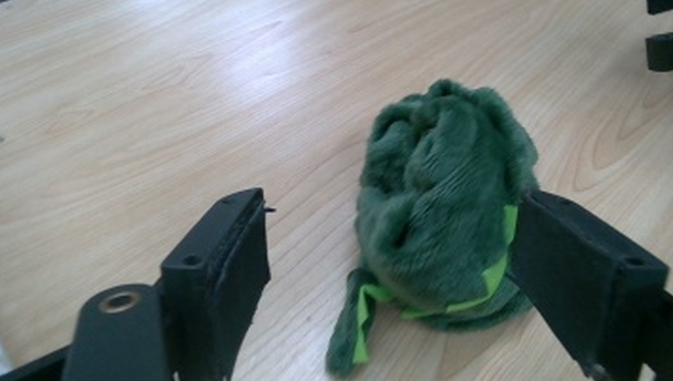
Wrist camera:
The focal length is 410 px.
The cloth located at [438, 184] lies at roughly 16.2 cm from the camera.
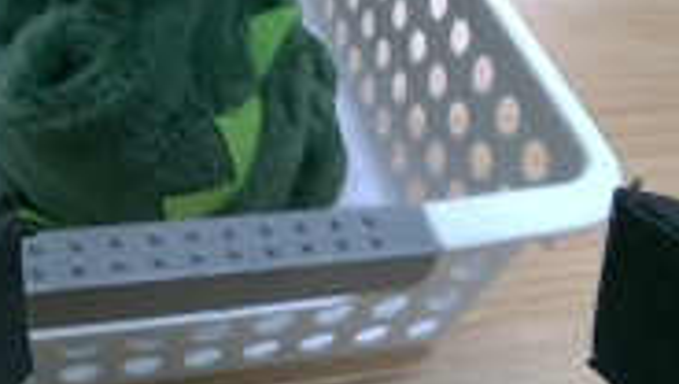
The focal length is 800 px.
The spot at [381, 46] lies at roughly 24.7 cm from the camera.
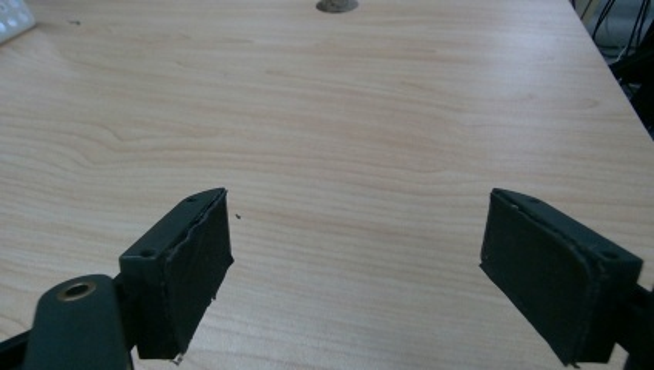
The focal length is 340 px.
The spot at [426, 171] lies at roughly 20.1 cm from the camera.
